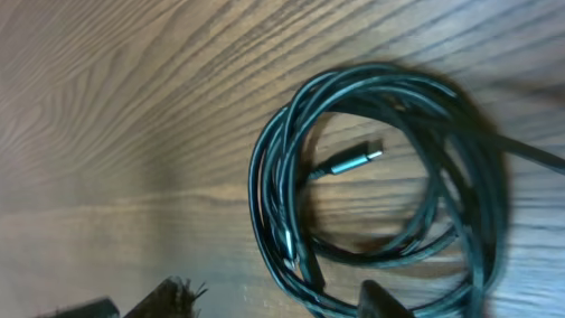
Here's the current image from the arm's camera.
ok so the spot at pixel <27, 281> and the spot at pixel <482, 168>, which one is further away from the camera in this shot
Answer:
spot at pixel <27, 281>
What's the camera depth reading for the spot at pixel <501, 184> in cm? A rough figure will do. Leave out the unit.
Answer:
15
what's the real distance the spot at pixel <310, 76> to the spot at pixel <429, 199>
Give it in cm. A rough figure will do. Leave out the unit.
Answer:
9
Could you figure out which of the spot at pixel <310, 76> and the spot at pixel <394, 90> is farther away?
Answer:
spot at pixel <310, 76>
Let me know the depth of the spot at pixel <112, 105>. Give it in cm. A rough figure will do. Leave out the unit.
Answer:
31
Please tell me the depth of the spot at pixel <429, 199> as seen from the camera. Give it in cm. A rough figure will do. Leave out the unit.
Answer:
17
Using depth, how far is the spot at pixel <27, 281> from the spot at pixel <501, 184> in cm? A rough figure will do. Leave out the unit.
Answer:
78
Could you work out the distance between the spot at pixel <482, 168> and the spot at pixel <112, 105> in cm? A rough figure will do. Leave out the unit.
Answer:
28
